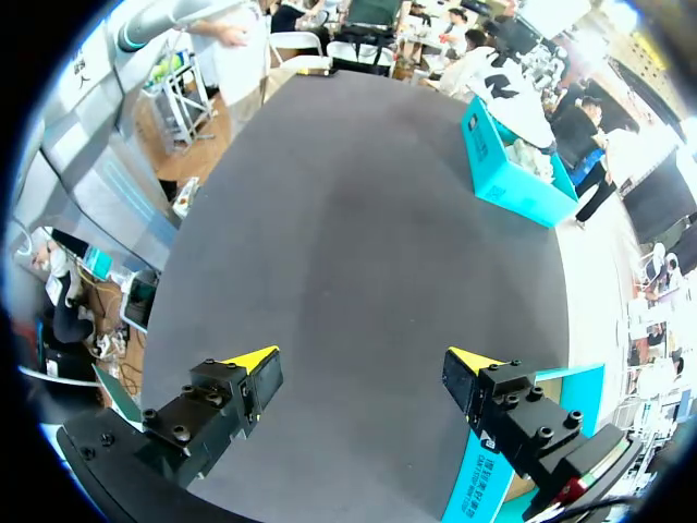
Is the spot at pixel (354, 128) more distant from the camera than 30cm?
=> Yes
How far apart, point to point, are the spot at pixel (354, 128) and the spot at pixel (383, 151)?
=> Around 11.9cm
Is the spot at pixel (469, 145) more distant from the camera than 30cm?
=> Yes
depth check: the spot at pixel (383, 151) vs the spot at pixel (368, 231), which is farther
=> The spot at pixel (383, 151)
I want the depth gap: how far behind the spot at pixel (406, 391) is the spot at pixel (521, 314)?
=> Around 7.8cm
